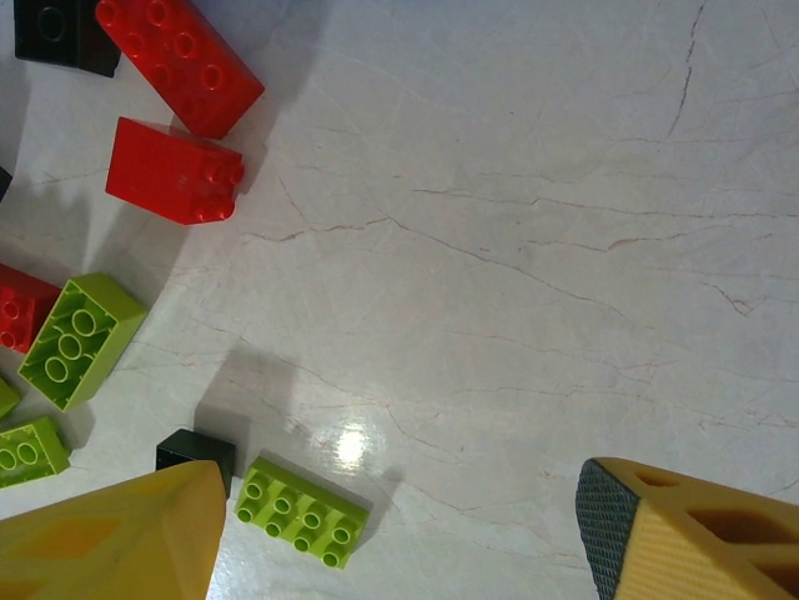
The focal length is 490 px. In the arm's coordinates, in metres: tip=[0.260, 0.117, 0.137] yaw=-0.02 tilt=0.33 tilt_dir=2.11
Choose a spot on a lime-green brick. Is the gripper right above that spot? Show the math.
Lime-green brick: at (290, 506)
Where the gripper would land: (452, 330)
Offset right in the image ≈ -0.077 m
Offset up in the image ≈ -0.089 m
Image right, in the arm's axes = (cos(yaw), sin(yaw)) = (cos(-0.02), sin(-0.02)) = (1.000, -0.020)
Image up, in the arm's axes = (-sin(yaw), cos(yaw)) = (0.020, 1.000)
Move = offset right × image right + offset up × image up = -0.077 × (1.000, -0.020) + (-0.089) × (0.020, 1.000) = (-0.079, -0.087) m
Goal = tip + move = (0.260, 0.117) + (-0.079, -0.087) = (0.181, 0.030) m
Length of the move = √((-0.079)² + (-0.087)²) = 0.118 m
Lined up (within 0.02 m)? 0.118 ≥ 0.02, so no
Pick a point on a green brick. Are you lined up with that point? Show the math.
Green brick: at (90, 328)
Where the gripper would land: (452, 330)
Offset right in the image ≈ -0.173 m
Offset up in the image ≈ 0.000 m
Image right, in the arm's axes = (cos(yaw), sin(yaw)) = (cos(-0.02), sin(-0.02)) = (1.000, -0.020)
Image up, in the arm's axes = (-sin(yaw), cos(yaw)) = (0.020, 1.000)
Move = offset right × image right + offset up × image up = -0.173 × (1.000, -0.020) + 0.000 × (0.020, 1.000) = (-0.173, 0.003) m
Goal = tip + move = (0.260, 0.117) + (-0.173, 0.003) = (0.087, 0.120) m
Length of the move = √((-0.173)² + 0.003²) = 0.173 m
Lined up (within 0.02 m)? 0.173 ≥ 0.02, so no
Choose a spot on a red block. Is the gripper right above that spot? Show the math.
Red block: at (165, 36)
Where the gripper would land: (452, 330)
Offset right in the image ≈ -0.111 m
Offset up in the image ≈ 0.121 m
Image right, in the arm's axes = (cos(yaw), sin(yaw)) = (cos(-0.02), sin(-0.02)) = (1.000, -0.020)
Image up, in the arm's axes = (-sin(yaw), cos(yaw)) = (0.020, 1.000)
Move = offset right × image right + offset up × image up = -0.111 × (1.000, -0.020) + 0.121 × (0.020, 1.000) = (-0.109, 0.123) m
Goal = tip + move = (0.260, 0.117) + (-0.109, 0.123) = (0.151, 0.240) m
Length of the move = √((-0.109)² + 0.123²) = 0.164 m
Lined up (within 0.02 m)? 0.164 ≥ 0.02, so no
